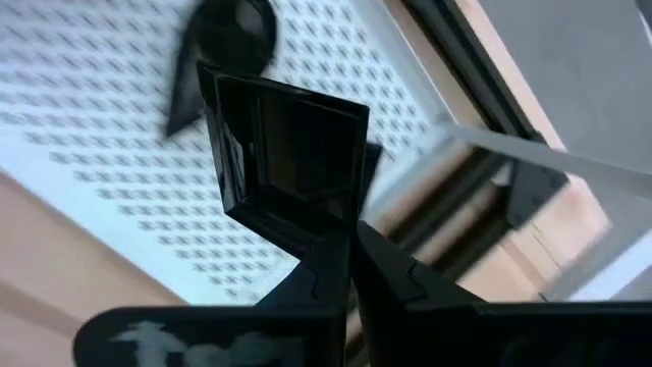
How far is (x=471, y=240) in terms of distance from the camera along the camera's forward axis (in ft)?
0.92

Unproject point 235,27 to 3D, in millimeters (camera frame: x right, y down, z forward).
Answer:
(-50, -87, 186)

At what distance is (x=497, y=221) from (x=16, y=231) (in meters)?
0.34

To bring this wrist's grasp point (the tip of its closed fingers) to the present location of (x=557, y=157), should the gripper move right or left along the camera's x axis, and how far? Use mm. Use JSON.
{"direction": "right", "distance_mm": 106}

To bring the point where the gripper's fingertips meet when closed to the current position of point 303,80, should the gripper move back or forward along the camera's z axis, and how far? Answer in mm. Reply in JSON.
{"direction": "forward", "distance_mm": 107}

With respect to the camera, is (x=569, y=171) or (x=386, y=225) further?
(x=386, y=225)

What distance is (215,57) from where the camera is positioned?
0.19 meters

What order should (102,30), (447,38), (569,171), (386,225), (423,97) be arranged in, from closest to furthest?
(569,171) → (102,30) → (447,38) → (423,97) → (386,225)

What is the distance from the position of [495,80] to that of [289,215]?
188 millimetres

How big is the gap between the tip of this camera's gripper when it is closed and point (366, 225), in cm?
1.0

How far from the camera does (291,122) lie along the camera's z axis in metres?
0.11

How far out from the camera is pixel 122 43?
18.7 cm

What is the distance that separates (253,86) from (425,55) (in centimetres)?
16.0

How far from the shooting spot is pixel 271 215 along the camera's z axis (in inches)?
5.26

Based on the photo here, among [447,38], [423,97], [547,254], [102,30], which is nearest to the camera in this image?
[102,30]

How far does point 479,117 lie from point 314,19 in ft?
0.48

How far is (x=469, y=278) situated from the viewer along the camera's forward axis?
310mm

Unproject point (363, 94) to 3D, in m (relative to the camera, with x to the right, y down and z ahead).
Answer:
(0.027, -0.060, 0.229)

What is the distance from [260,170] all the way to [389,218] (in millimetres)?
161

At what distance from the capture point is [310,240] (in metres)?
0.12

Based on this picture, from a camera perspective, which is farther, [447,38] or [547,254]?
[547,254]

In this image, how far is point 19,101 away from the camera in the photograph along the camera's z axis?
0.599 feet

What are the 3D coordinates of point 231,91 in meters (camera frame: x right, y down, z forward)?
(-0.033, -0.032, 0.118)

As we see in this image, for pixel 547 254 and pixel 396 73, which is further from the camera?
pixel 547 254

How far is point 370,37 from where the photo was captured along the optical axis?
0.715ft

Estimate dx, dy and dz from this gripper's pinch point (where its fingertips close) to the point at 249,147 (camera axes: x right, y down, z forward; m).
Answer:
(-0.039, -0.032, 0.016)

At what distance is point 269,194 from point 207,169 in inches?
4.09
